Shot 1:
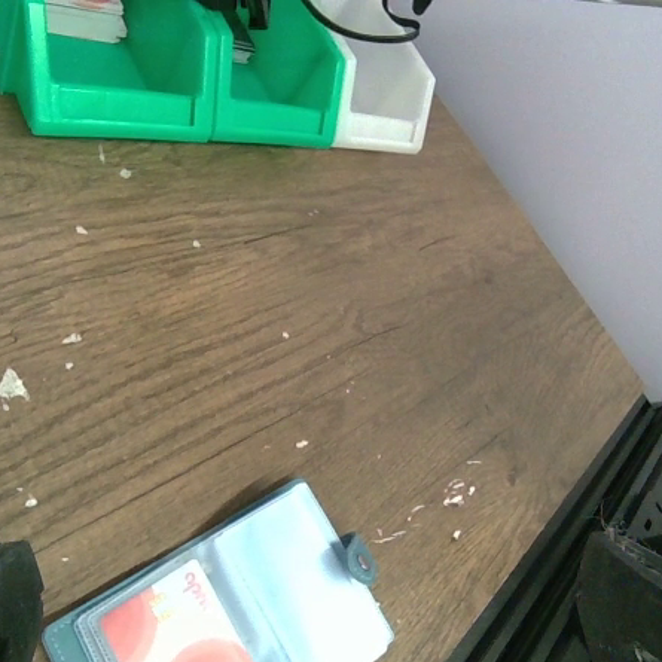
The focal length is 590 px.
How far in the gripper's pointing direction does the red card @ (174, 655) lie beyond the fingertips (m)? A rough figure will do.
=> The red card @ (174, 655): 0.11 m.
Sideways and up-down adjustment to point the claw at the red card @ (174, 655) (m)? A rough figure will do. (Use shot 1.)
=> 0.06 m to the left and 0.16 m down in the tool frame.
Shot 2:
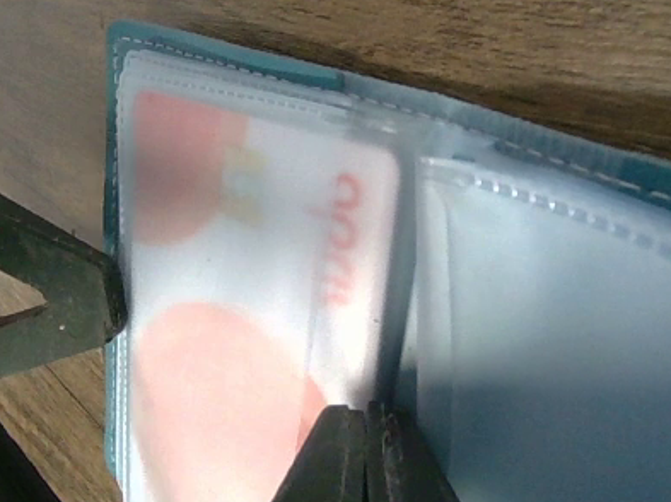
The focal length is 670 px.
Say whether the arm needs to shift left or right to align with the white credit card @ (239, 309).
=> My answer: left.
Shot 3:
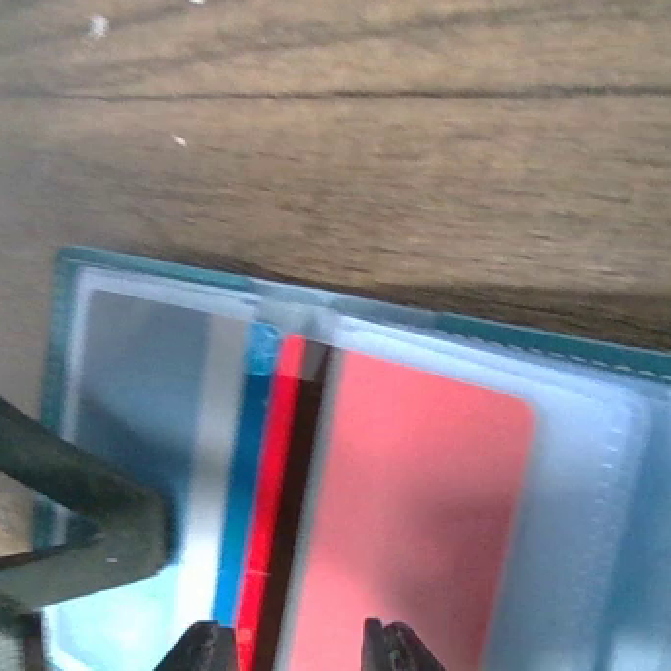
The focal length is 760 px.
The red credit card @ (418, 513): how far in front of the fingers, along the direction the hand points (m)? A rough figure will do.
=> Around 0.02 m forward.
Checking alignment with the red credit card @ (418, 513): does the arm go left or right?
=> Right!
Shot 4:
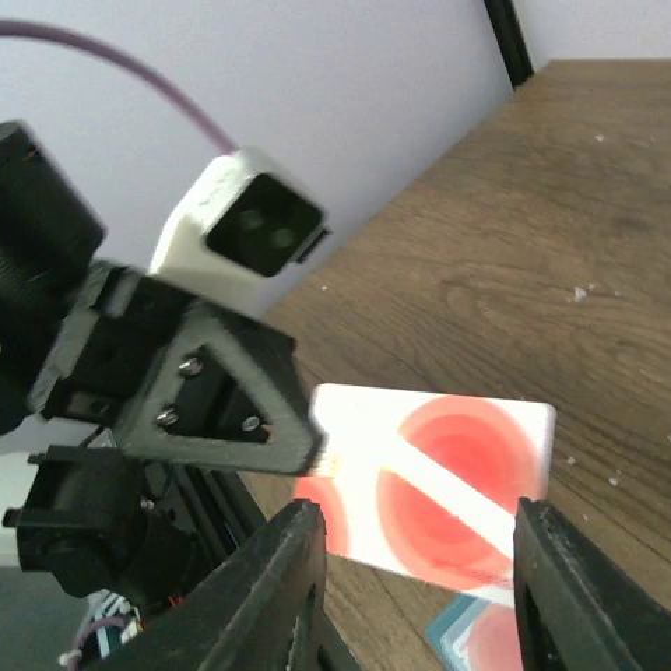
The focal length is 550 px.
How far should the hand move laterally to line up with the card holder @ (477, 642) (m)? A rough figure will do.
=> It comes to 0.04 m to the right.
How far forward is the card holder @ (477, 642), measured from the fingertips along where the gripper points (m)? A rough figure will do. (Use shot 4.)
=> Roughly 0.14 m.
